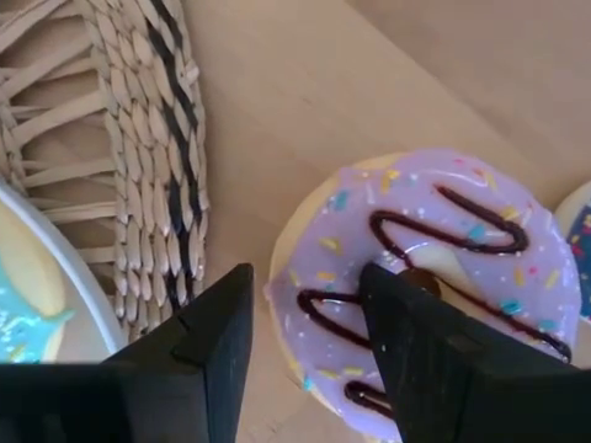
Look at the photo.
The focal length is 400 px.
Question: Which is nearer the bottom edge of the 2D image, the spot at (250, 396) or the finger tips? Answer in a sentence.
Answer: The spot at (250, 396) is nearer the bottom of the 2D image than the finger tips.

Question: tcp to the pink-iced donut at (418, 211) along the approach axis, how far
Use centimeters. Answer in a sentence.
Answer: Projected onto the approach axis, the distance from the fingertips to the pink-iced donut at (418, 211) comes to 0.5 cm.

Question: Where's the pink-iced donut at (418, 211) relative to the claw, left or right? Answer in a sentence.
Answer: The lateral correction needed for the pink-iced donut at (418, 211) is to the right.

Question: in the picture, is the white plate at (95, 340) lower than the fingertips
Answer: Yes.

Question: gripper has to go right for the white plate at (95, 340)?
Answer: No

